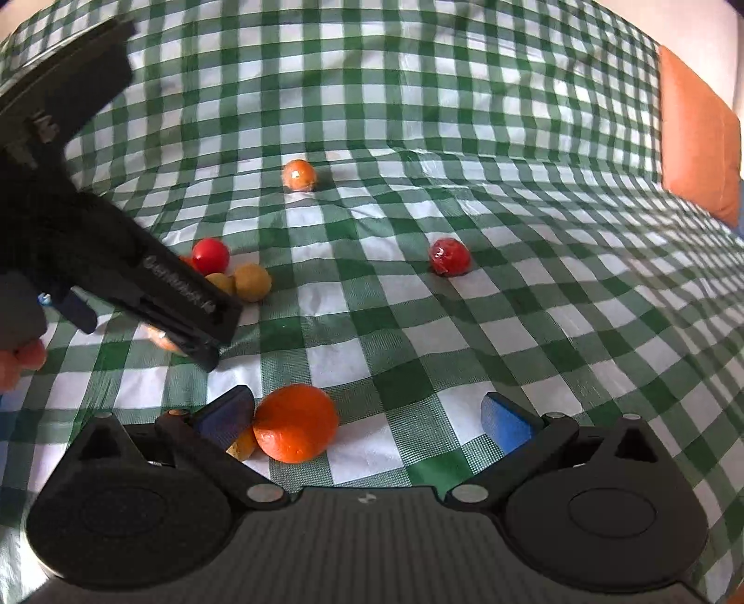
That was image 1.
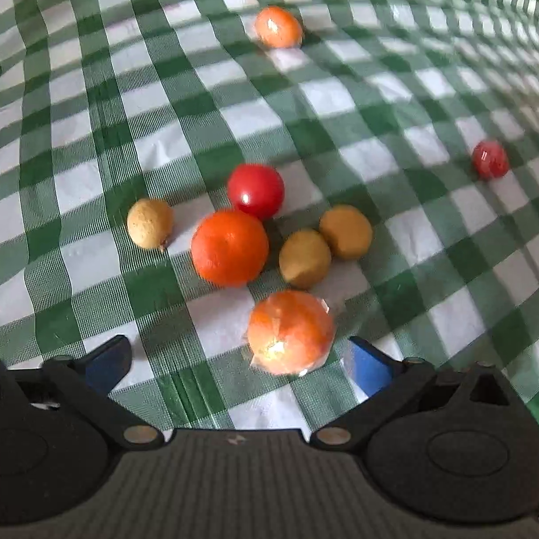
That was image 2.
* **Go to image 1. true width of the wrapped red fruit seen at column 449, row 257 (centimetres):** 3
